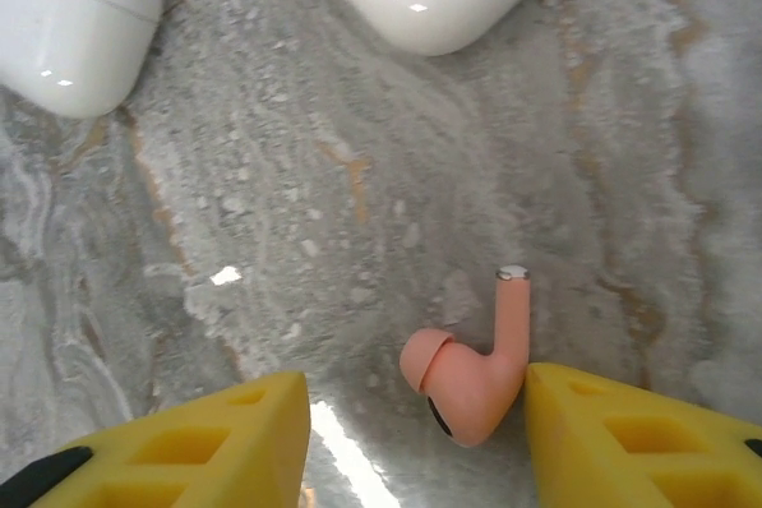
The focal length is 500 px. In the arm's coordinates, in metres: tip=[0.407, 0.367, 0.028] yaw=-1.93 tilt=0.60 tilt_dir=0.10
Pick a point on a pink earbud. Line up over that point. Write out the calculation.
Pink earbud: pixel (472, 387)
Spot straight below the gripper: (417, 389)
Gap right in the picture ≈ 0.011 m
Gap up in the picture ≈ 0.002 m
Picture right, in the arm's axes = (cos(yaw), sin(yaw)) = (cos(-1.93), sin(-1.93)) = (-0.352, -0.936)
Picture up, in the arm's axes = (-sin(yaw), cos(yaw)) = (0.936, -0.352)
Move = gap right × picture right + gap up × picture up = 0.011 × (-0.352, -0.936) + 0.002 × (0.936, -0.352) = (-0.002, -0.011) m
Target = tip + move = (0.407, 0.367) + (-0.002, -0.011) = (0.405, 0.356) m
Distance to move = √((-0.002)² + (-0.011)²) = 0.011 m
Lined up to begin with (within 0.02 m)? 0.011 < 0.02, so yes
